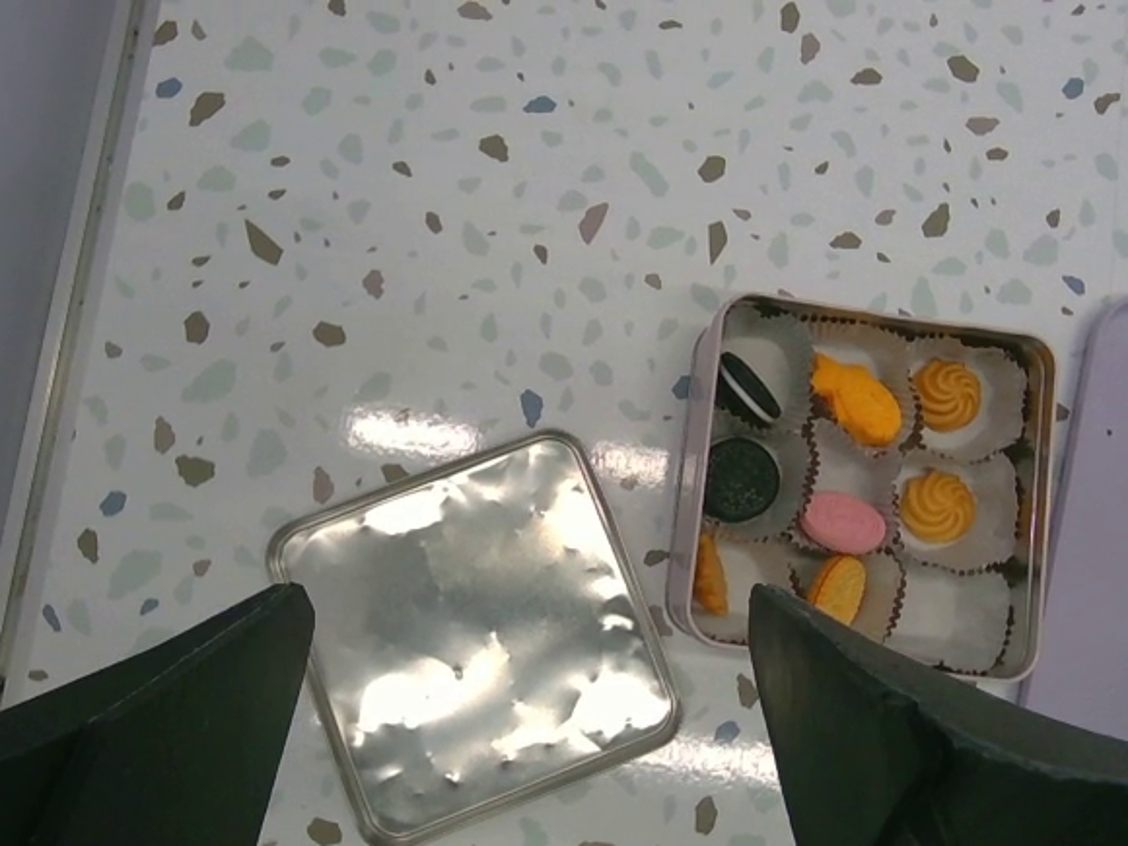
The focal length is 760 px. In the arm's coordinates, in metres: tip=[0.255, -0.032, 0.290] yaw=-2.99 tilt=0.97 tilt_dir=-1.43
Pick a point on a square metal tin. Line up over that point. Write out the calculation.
Square metal tin: at (489, 669)
Going straight down, the gripper lands at: (536, 579)
Gap right in the image ≈ -0.026 m
Gap up in the image ≈ -0.050 m
Image right, in the arm's axes = (cos(yaw), sin(yaw)) = (cos(-2.99), sin(-2.99)) = (-0.989, -0.151)
Image up, in the arm's axes = (-sin(yaw), cos(yaw)) = (0.151, -0.989)
Move = gap right * image right + gap up * image up = -0.026 * (-0.989, -0.151) + (-0.050) * (0.151, -0.989) = (0.018, 0.053) m
Goal = tip + move = (0.255, -0.032) + (0.018, 0.053) = (0.273, 0.021) m
Length of the move = sqrt(0.018^2 + 0.053^2) = 0.056 m
Lined up before the move (within 0.02 m)? 0.056 >= 0.02, so no
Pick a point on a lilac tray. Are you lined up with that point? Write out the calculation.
Lilac tray: at (1103, 679)
Going straight down, the gripper lands at: (536, 579)
Gap right in the image ≈ 0.325 m
Gap up in the image ≈ -0.057 m
Image right, in the arm's axes = (cos(yaw), sin(yaw)) = (cos(-2.99), sin(-2.99)) = (-0.989, -0.151)
Image up, in the arm's axes = (-sin(yaw), cos(yaw)) = (0.151, -0.989)
Move = gap right * image right + gap up * image up = 0.325 * (-0.989, -0.151) + (-0.057) * (0.151, -0.989) = (-0.330, 0.007) m
Goal = tip + move = (0.255, -0.032) + (-0.330, 0.007) = (-0.075, -0.025) m
Length of the move = sqrt((-0.330)^2 + 0.007^2) = 0.330 m
Lined up (within 0.02 m)? 0.330 >= 0.02, so no
